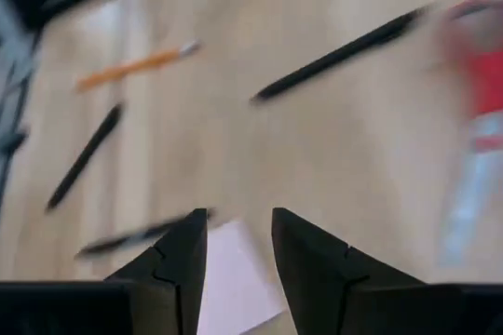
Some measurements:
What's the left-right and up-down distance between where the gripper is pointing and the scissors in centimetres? right 18.0 / up 7.8
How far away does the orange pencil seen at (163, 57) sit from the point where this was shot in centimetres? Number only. 34.9
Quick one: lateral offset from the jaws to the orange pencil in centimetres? left 6.4
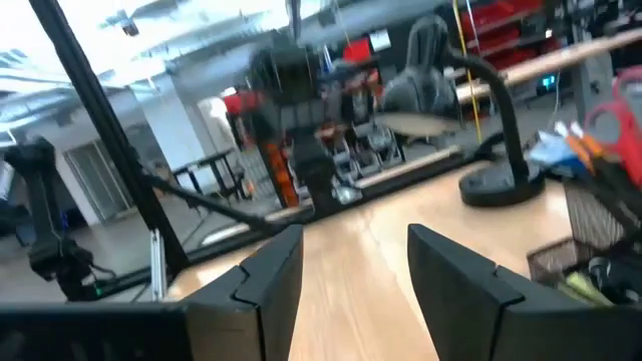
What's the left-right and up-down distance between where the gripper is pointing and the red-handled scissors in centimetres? right 25.6 / up 0.1
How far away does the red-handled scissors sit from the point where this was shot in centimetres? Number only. 29.5
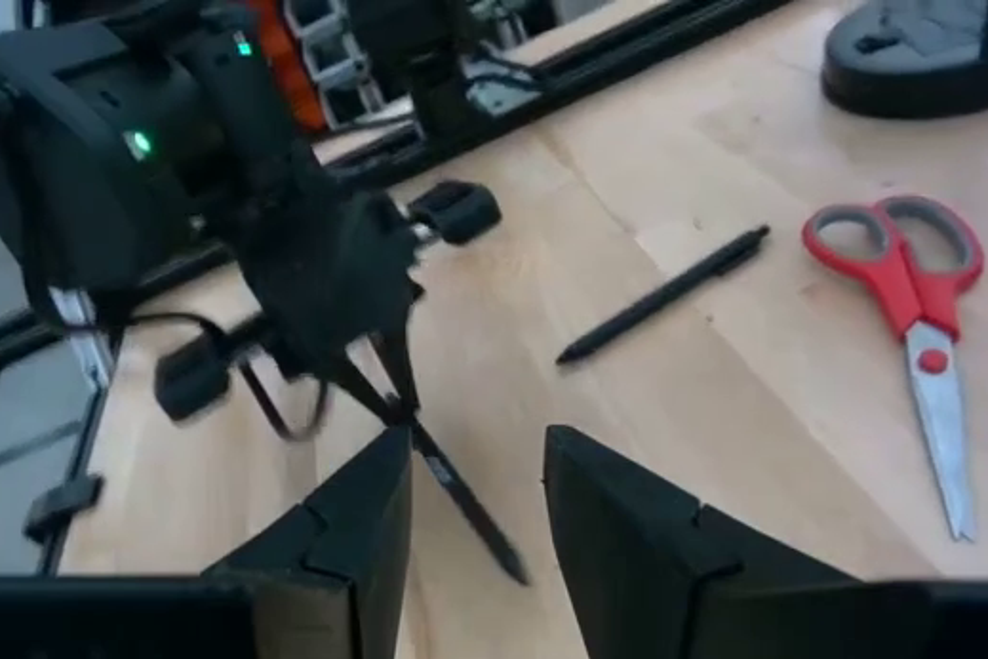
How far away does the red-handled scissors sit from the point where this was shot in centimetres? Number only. 28.4
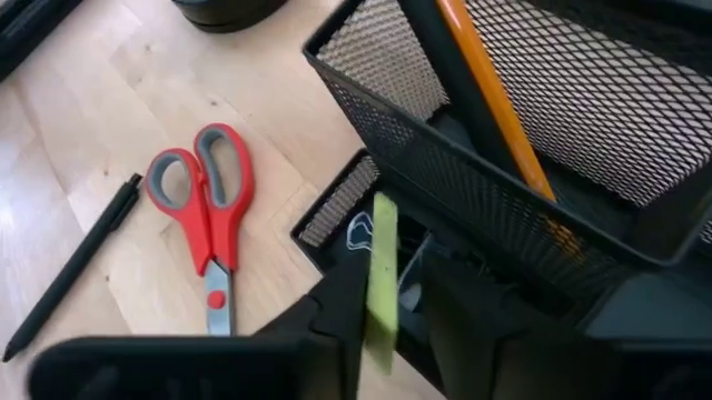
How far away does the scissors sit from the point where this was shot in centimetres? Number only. 21.4
